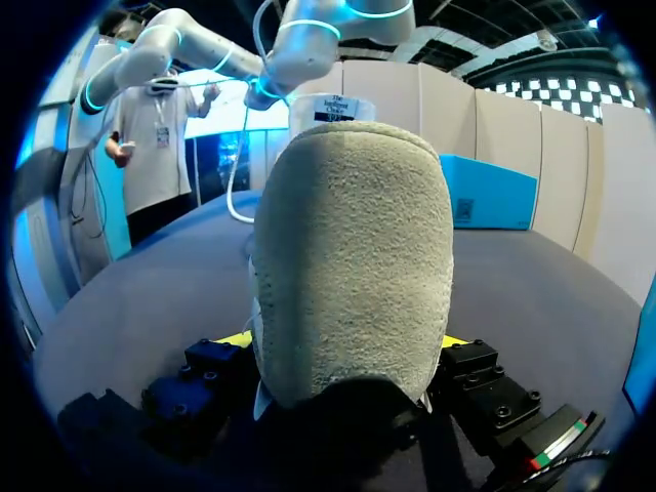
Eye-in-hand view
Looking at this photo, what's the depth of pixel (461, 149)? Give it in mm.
1744 mm
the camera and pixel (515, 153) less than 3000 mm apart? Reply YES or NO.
YES
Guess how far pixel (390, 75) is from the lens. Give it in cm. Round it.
140 cm
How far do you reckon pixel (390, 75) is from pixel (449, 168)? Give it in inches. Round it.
69 in
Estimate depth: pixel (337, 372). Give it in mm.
53 mm
